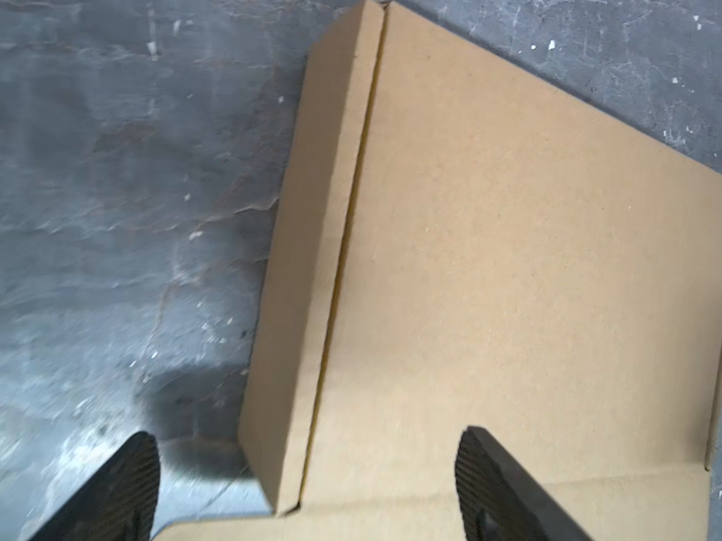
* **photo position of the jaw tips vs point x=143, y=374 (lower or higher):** lower
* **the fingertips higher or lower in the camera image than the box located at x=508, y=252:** lower
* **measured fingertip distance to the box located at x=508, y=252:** 11.5 centimetres
